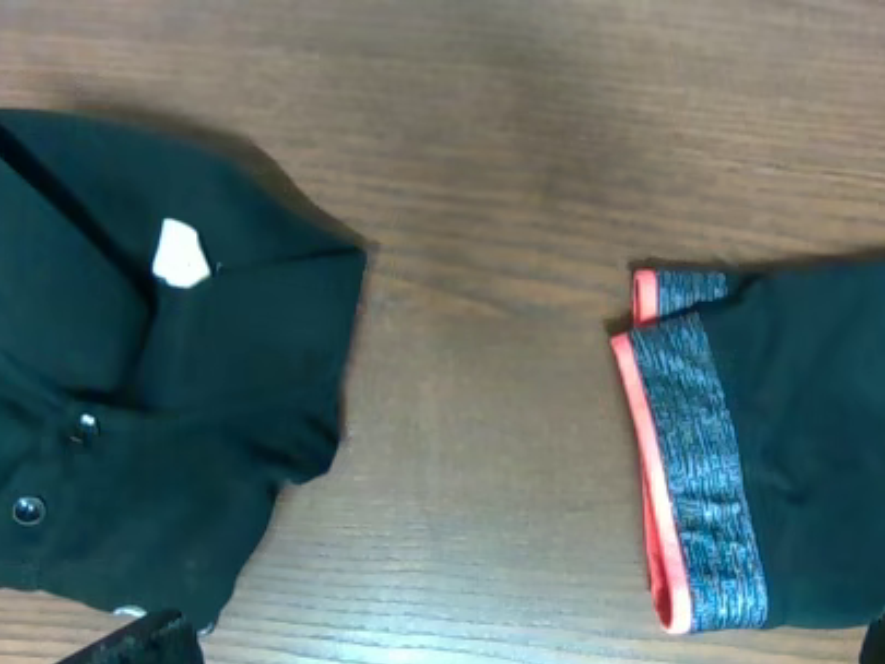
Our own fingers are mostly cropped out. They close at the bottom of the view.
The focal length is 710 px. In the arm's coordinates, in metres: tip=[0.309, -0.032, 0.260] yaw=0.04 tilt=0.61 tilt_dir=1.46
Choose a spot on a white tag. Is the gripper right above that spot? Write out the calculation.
White tag: at (182, 269)
Spot straight below the gripper: (472, 536)
Offset right in the image ≈ -0.142 m
Offset up in the image ≈ 0.125 m
Image right, in the arm's axes = (cos(yaw), sin(yaw)) = (cos(0.04), sin(0.04)) = (0.999, 0.040)
Image up, in the arm's axes = (-sin(yaw), cos(yaw)) = (-0.040, 0.999)
Move = offset right × image right + offset up × image up = -0.142 × (0.999, 0.040) + 0.125 × (-0.040, 0.999) = (-0.147, 0.119) m
Goal = tip + move = (0.309, -0.032) + (-0.147, 0.119) = (0.162, 0.087) m
Length of the move = √((-0.147)² + 0.119²) = 0.189 m
Lined up (within 0.02 m)? 0.189 ≥ 0.02, so no
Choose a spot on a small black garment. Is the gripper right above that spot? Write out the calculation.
Small black garment: at (84, 413)
Spot straight below the gripper: (472, 536)
Offset right in the image ≈ -0.167 m
Offset up in the image ≈ 0.053 m
Image right, in the arm's axes = (cos(yaw), sin(yaw)) = (cos(0.04), sin(0.04)) = (0.999, 0.040)
Image up, in the arm's axes = (-sin(yaw), cos(yaw)) = (-0.040, 0.999)
Move = offset right × image right + offset up × image up = -0.167 × (0.999, 0.040) + 0.053 × (-0.040, 0.999) = (-0.169, 0.046) m
Goal = tip + move = (0.309, -0.032) + (-0.169, 0.046) = (0.140, 0.014) m
Length of the move = √((-0.169)² + 0.046²) = 0.175 m
Lined up (within 0.02 m)? 0.175 ≥ 0.02, so no
